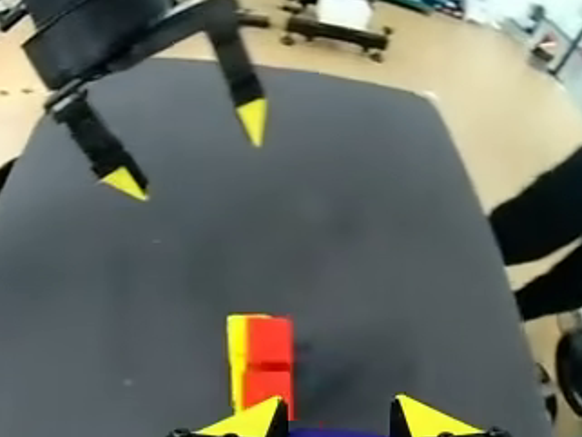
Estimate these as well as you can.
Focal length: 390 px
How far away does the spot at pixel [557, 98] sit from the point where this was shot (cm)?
Roughly 279.3 cm.

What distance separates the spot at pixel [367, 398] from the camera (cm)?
Roughly 33.4 cm.

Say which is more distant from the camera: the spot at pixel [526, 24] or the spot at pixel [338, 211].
The spot at pixel [526, 24].

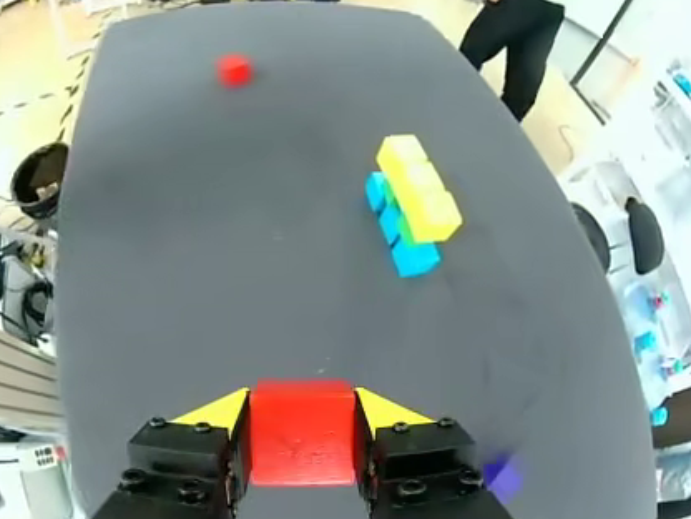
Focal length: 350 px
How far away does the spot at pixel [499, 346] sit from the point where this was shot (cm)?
Roughly 32.9 cm.

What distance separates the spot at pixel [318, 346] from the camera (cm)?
Roughly 28.7 cm.

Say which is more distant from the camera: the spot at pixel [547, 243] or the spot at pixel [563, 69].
The spot at pixel [563, 69].

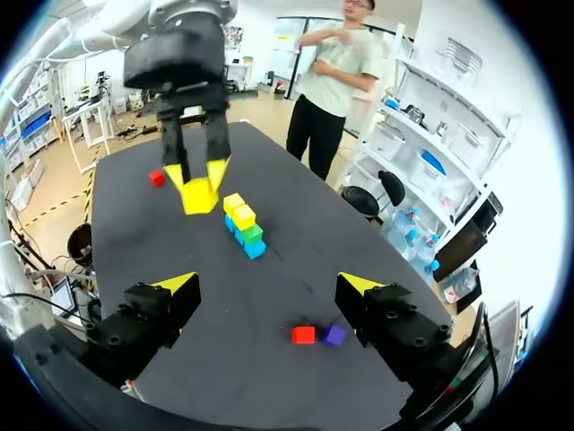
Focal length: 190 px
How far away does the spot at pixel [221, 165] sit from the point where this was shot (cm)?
Roughly 17.9 cm.

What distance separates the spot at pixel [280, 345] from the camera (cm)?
Roughly 26.1 cm.

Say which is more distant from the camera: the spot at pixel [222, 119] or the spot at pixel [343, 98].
The spot at pixel [343, 98].

